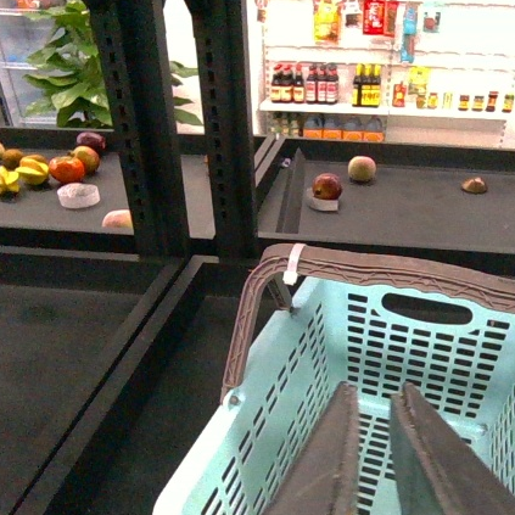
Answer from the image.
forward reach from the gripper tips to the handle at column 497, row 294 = 0.223 m
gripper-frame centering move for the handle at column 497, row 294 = Right by 0.112 m and down by 0.103 m
